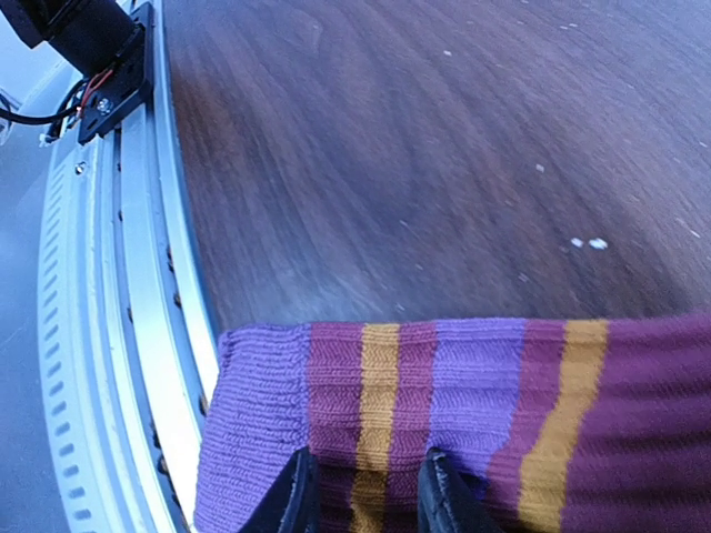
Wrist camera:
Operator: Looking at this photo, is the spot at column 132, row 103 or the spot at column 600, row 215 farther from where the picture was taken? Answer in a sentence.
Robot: The spot at column 132, row 103 is the farther one.
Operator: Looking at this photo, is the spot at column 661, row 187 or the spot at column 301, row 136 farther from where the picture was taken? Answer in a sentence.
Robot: The spot at column 301, row 136 is the farther one.
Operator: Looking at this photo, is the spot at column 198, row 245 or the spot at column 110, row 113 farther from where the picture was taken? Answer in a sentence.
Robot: The spot at column 110, row 113 is the farther one.
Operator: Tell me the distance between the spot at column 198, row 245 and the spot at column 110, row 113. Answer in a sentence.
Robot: I get 146 mm.
